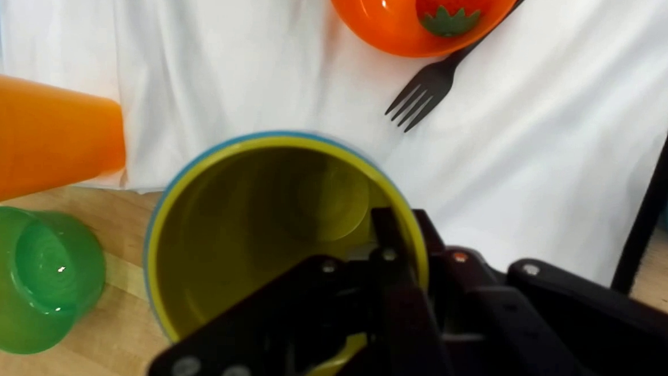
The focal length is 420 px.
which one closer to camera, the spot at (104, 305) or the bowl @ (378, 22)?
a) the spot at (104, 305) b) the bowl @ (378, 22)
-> b)
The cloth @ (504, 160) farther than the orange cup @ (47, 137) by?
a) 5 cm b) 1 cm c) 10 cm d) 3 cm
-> a)
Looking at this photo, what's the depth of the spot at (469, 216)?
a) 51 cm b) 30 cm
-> b)
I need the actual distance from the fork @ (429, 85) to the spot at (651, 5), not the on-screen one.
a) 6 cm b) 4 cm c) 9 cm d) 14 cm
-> d)
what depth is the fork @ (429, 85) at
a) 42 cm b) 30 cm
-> b)
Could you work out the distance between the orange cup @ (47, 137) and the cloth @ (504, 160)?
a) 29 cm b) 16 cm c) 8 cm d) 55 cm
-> a)
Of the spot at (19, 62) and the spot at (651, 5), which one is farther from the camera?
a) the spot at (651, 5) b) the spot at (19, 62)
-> b)
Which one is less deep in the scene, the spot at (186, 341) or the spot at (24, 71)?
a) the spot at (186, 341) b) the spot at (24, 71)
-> a)
